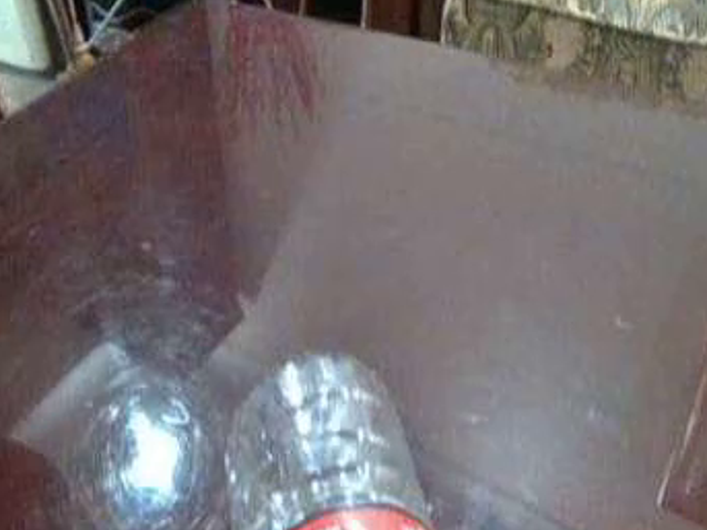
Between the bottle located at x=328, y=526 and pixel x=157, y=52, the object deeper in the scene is pixel x=157, y=52.
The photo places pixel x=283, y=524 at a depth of 176 millimetres.
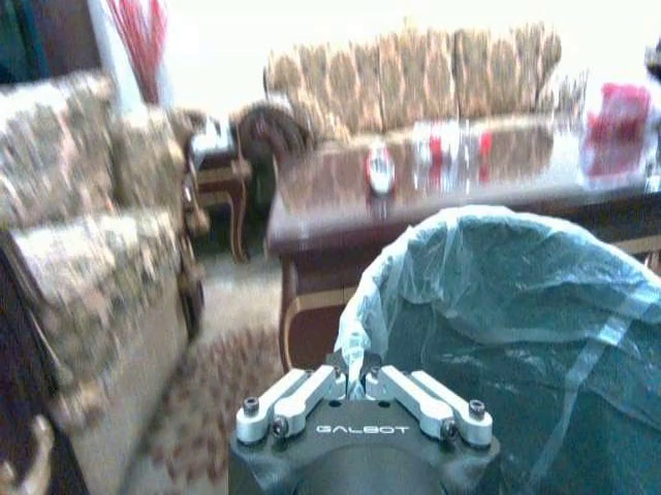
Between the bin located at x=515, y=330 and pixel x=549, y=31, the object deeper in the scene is pixel x=549, y=31.
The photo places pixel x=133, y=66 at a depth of 2181 millimetres.
